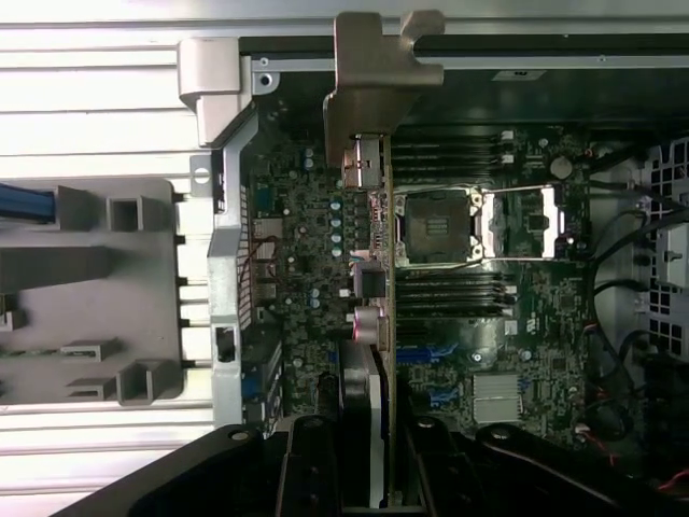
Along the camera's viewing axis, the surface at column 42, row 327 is 395 mm out.
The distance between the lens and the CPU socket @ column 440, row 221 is 382 mm.
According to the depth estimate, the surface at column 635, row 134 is 390 mm from the camera.
